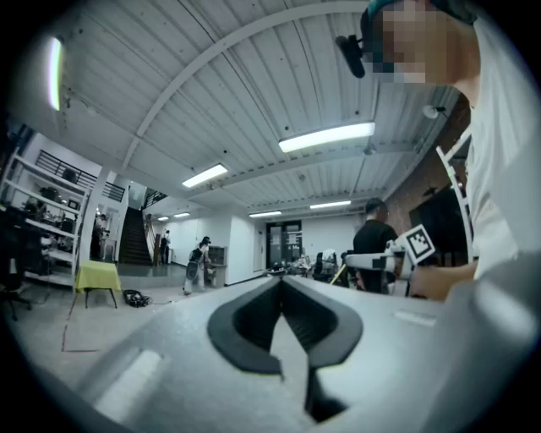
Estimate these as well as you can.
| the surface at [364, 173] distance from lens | 287 cm |
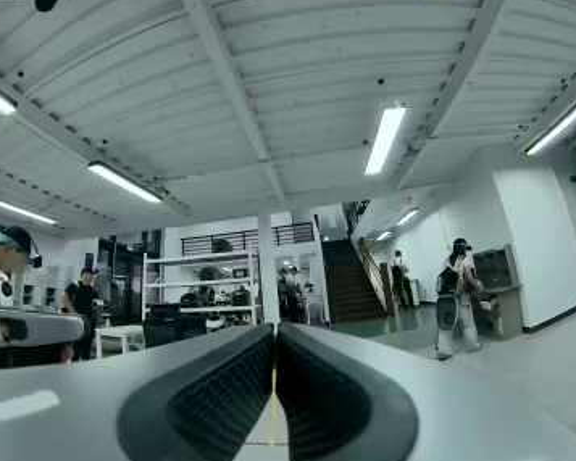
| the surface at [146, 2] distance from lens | 110 cm |
